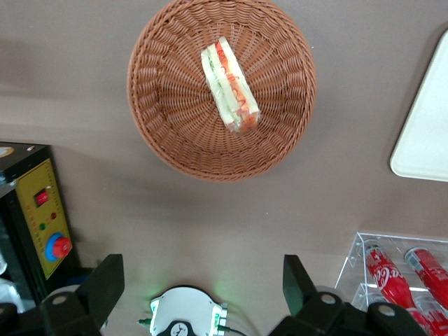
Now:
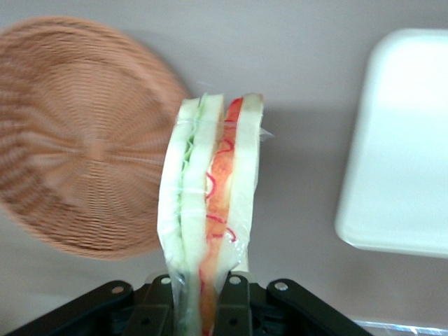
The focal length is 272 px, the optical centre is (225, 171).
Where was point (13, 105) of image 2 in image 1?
[161, 55]
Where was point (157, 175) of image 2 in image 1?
[265, 118]
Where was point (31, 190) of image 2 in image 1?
[161, 126]
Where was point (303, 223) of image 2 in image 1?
[364, 160]
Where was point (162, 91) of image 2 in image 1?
[299, 51]
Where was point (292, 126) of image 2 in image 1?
[372, 85]
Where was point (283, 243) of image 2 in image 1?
[346, 176]
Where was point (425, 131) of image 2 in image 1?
out of view
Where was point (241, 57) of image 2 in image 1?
[347, 30]
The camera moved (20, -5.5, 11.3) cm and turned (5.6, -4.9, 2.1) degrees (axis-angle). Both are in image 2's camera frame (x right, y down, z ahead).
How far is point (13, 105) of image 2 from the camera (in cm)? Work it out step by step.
Same point in image 1: (161, 55)
Lens distortion: small
With the camera's turn undone = (161, 55) rotated by (-5.6, 4.9, -2.1) degrees = (183, 89)
Parallax in x = 183 − 13 = 170 px
Pixels from centre = 183 − 225 = -42 px
Depth = (focal length × move right − pixels from centre × move ahead) / parallax = (272 × 20 − (-42) × 11.3) / 170 = (5440 − (-474.6)) / 170 = 5914.6 / 170 = 34.8 cm
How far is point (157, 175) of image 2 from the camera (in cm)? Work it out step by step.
Same point in image 1: (265, 118)
Lens distortion: small
With the camera's turn undone = (265, 118) rotated by (-5.6, 4.9, -2.1) degrees = (287, 143)
Parallax in x = 287 − 157 = 130 px
Pixels from centre = 287 − 225 = 62 px
Depth = (focal length × move right − pixels from centre × move ahead) / parallax = (272 × 20 − 62 × 11.3) / 130 = (5440 − 700.6) / 130 = 4739.4 / 130 = 36.5 cm
